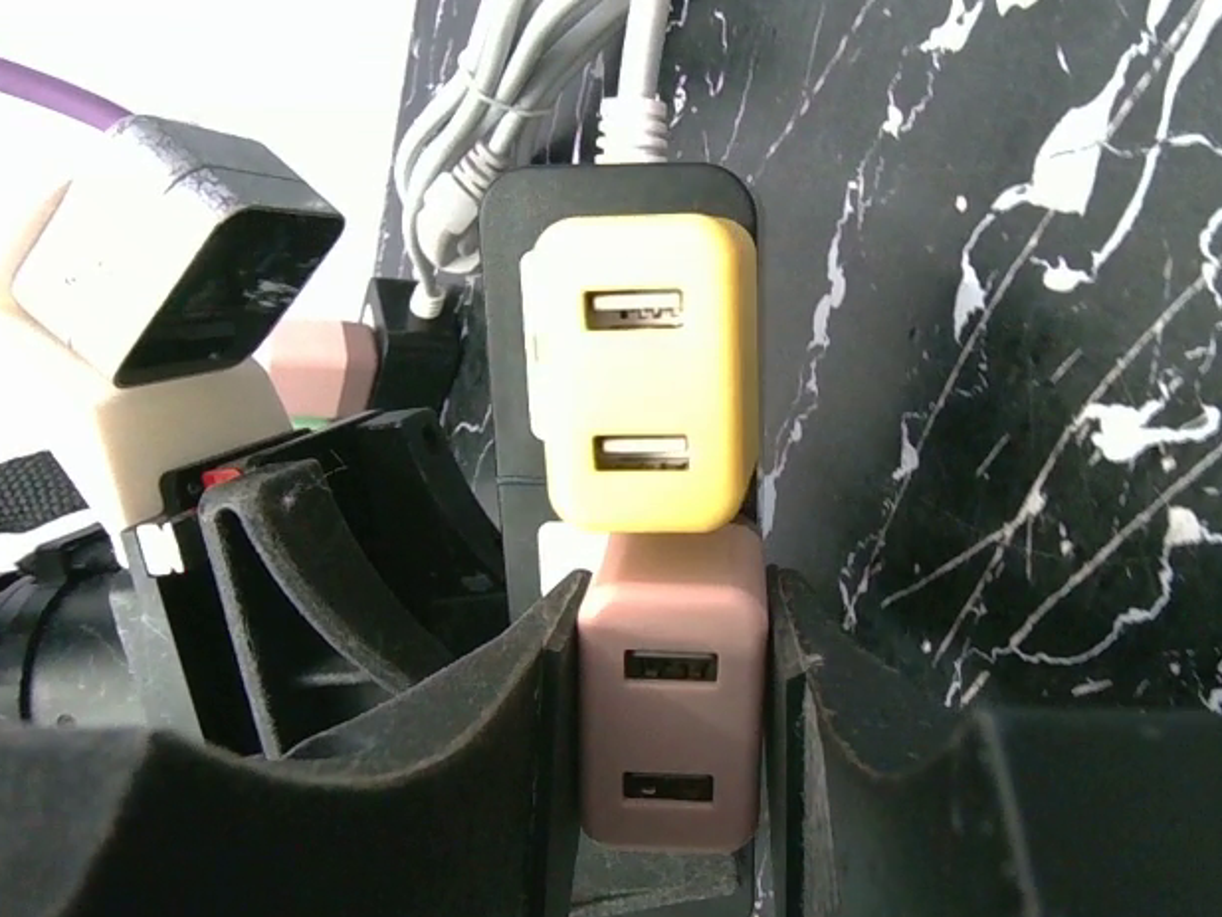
Question: how wide would u say the yellow plug at (644, 278) is
Answer: 3.0 centimeters.

Question: Estimate the camera's range to the yellow plug at (644, 278).
Answer: 10.5 centimeters.

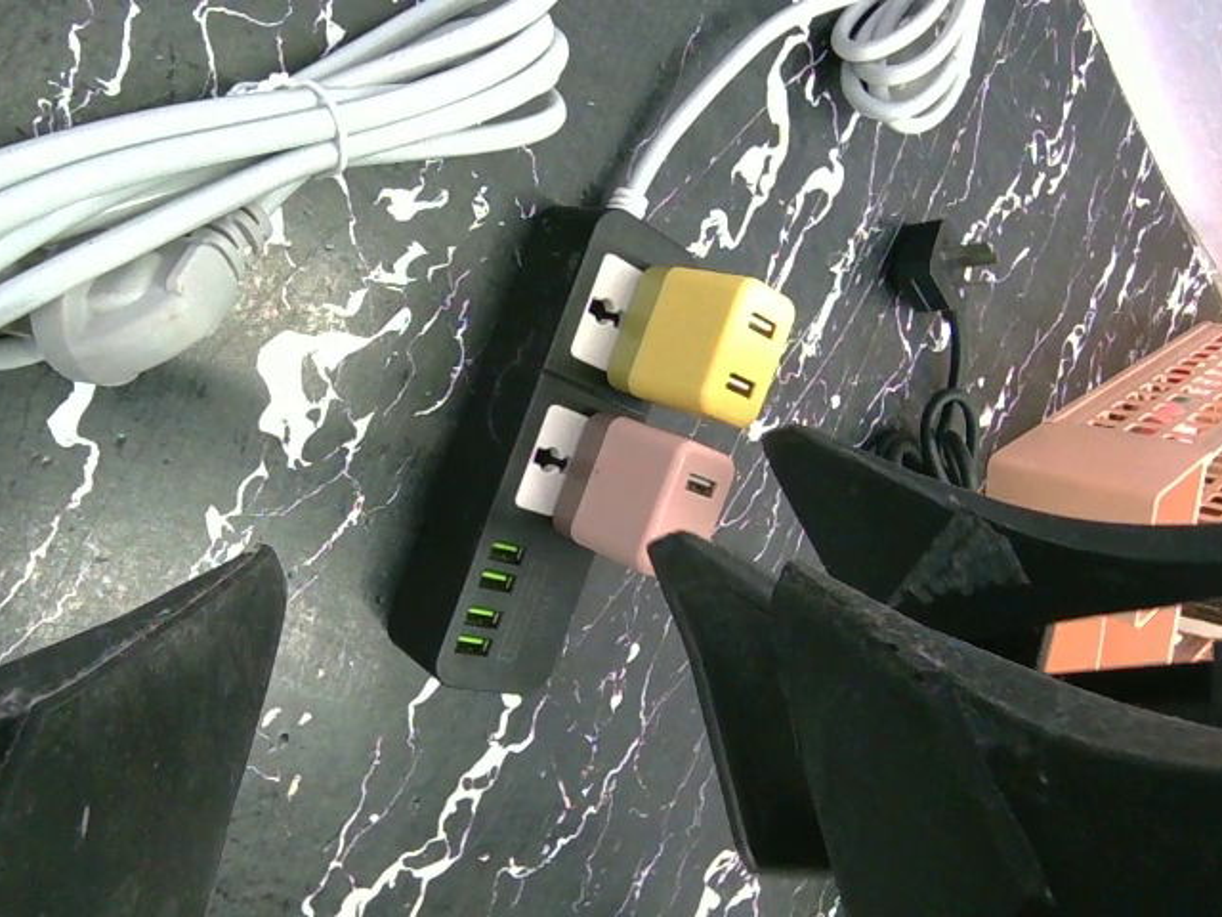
Question: Estimate the camera's range to the yellow plug at (707, 319).
Answer: 23.2 centimeters.

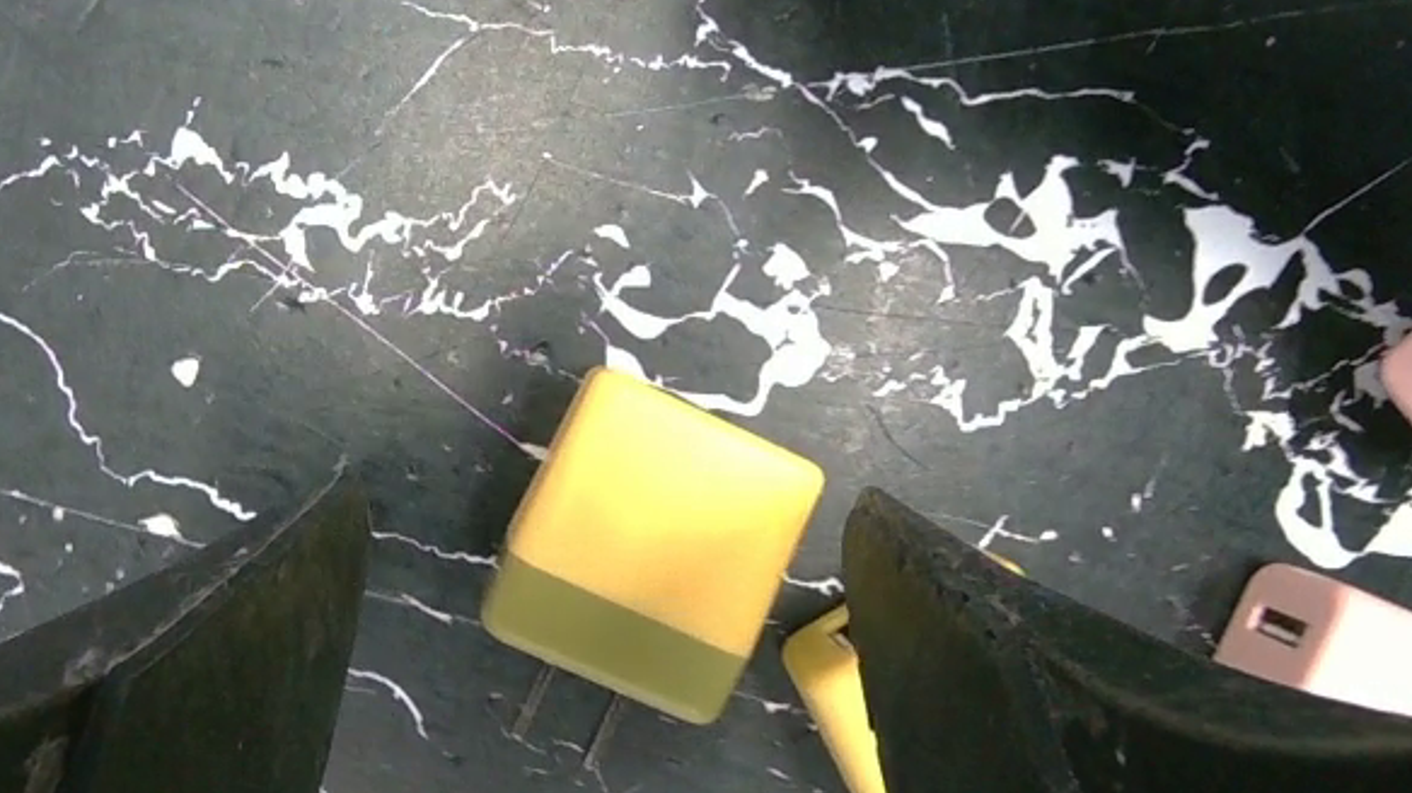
Question: Estimate the camera's range to the yellow plug at (666, 508).
Answer: 15.8 centimeters.

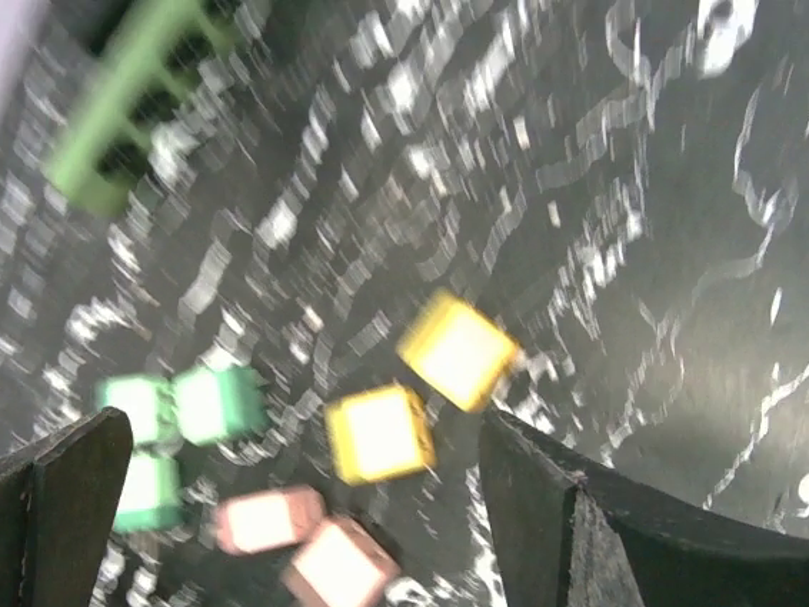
Question: Estimate the camera's range to the green cube-shaped plastic plug at (216, 393).
Answer: 37.5 centimeters.

